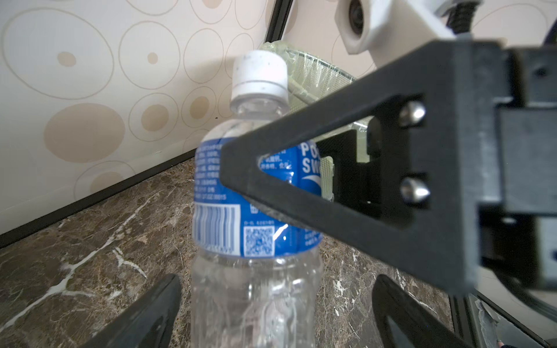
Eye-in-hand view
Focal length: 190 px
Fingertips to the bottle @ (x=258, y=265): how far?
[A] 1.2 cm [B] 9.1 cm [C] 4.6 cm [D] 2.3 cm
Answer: [D] 2.3 cm
